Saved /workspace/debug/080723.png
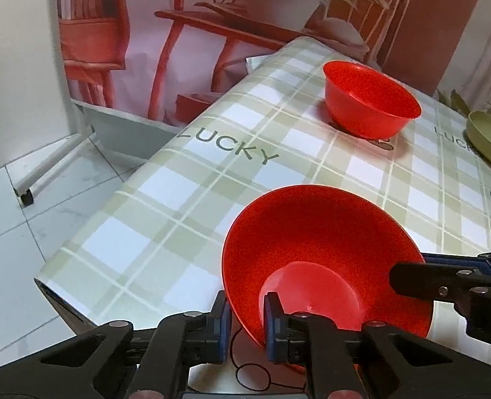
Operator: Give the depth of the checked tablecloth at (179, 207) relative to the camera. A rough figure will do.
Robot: 244 millimetres
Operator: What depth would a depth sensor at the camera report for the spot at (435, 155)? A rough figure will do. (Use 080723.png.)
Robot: 377 millimetres
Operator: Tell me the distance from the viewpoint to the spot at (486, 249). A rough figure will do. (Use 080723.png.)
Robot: 281 millimetres
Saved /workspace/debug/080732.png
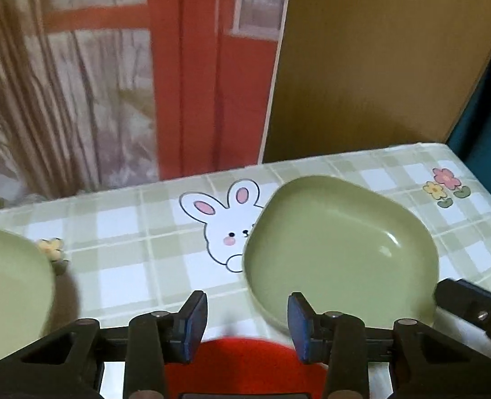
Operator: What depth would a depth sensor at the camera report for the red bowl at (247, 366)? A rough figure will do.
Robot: 154 millimetres
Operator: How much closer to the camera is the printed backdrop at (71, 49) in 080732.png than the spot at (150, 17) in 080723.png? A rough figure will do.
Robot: 424 millimetres
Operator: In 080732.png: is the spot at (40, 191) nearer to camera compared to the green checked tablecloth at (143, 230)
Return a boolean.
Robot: false
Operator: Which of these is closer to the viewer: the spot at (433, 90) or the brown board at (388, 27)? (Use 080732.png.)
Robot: the brown board at (388, 27)
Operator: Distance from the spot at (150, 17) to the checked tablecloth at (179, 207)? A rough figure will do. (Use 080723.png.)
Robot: 579 millimetres
